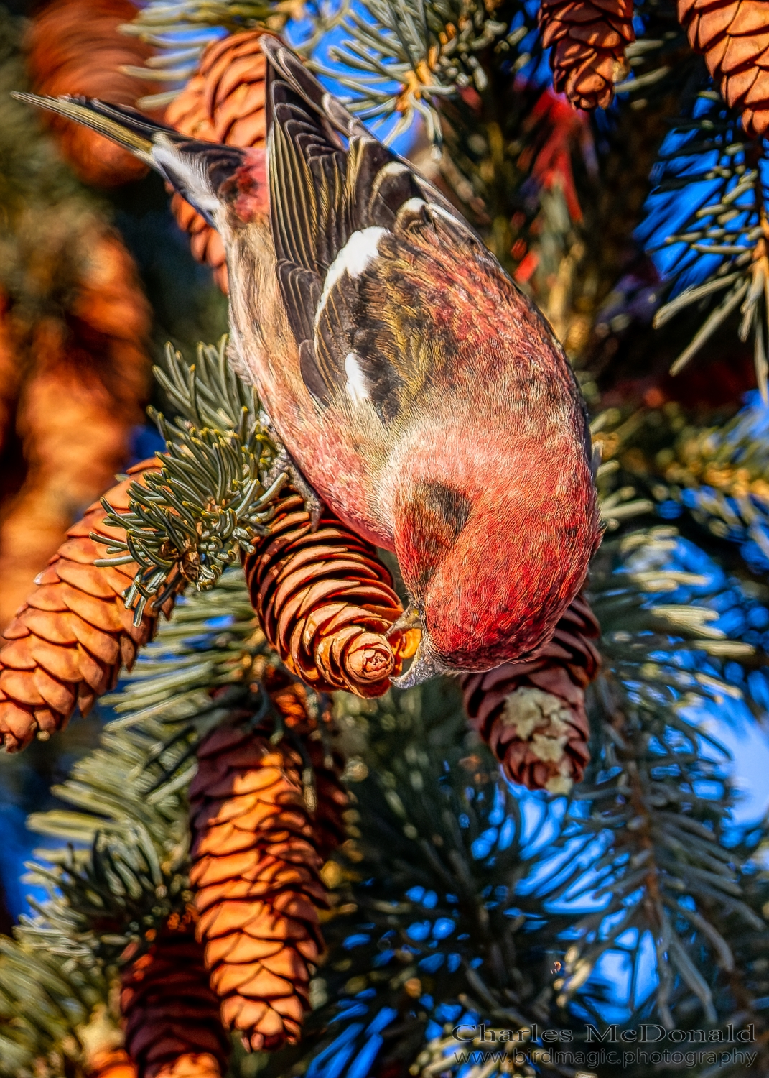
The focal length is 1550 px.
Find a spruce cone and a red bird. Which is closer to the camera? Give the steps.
Spruce cone: pixel (261, 873), depth ≈ 22.5 cm
Red bird: pixel (395, 364), depth ≈ 25.8 cm
Comparison: 22.5 < 25.8
Closer to the camera: spruce cone
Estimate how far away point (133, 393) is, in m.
0.322
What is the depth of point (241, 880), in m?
0.225
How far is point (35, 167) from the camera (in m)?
0.321
